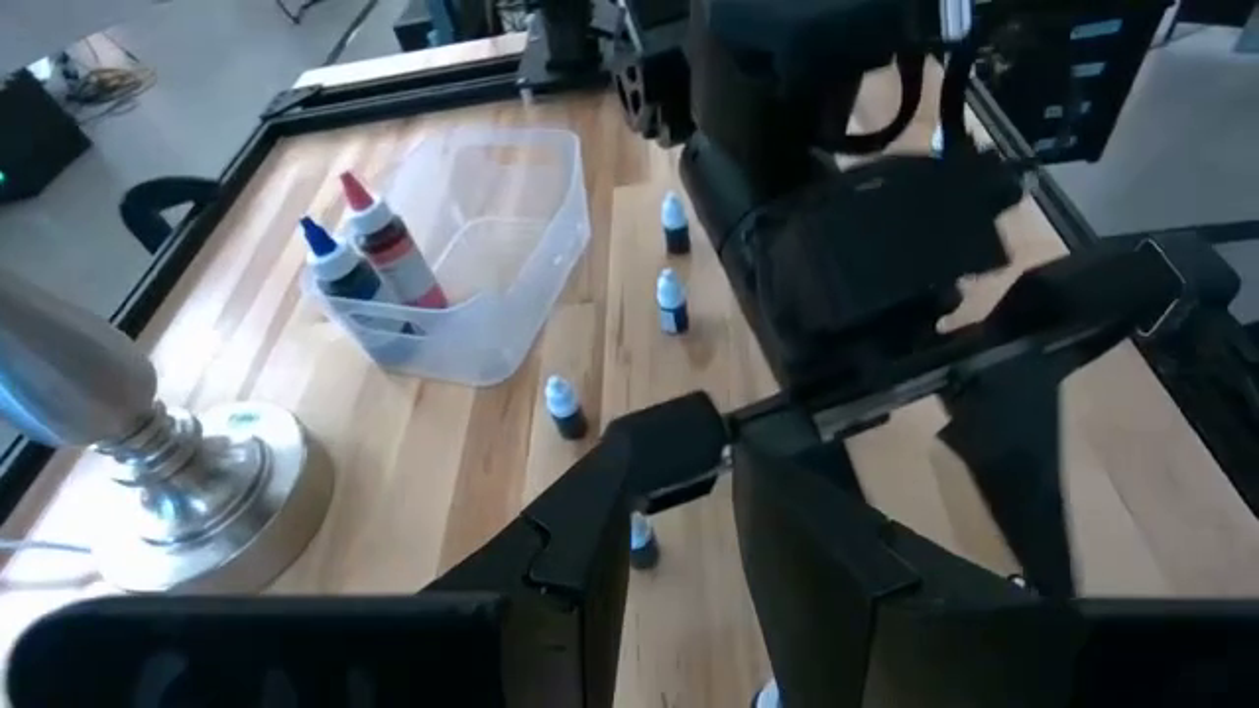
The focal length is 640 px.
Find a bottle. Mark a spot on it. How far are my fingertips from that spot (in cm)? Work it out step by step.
Where the fingertips would meet: at (693, 471), depth ≈ 11.0 cm
Bottle: at (671, 294), depth ≈ 42.1 cm
Ahead = object depth - fingertip depth = 42.1 - 11.0 = 31.1 cm
Right of the fingertips ≈ 1.4 cm
Down from the fingertips ≈ -6.3 cm
Total distance = √(ahead² + right² + down²) = √(31.1² + 1.4² + (-6.3)²) = 31.8 cm
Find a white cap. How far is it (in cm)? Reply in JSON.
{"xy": [561, 396], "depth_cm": 37.4}
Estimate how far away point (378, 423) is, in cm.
43.4
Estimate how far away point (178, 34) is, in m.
4.04
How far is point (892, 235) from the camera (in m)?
0.17
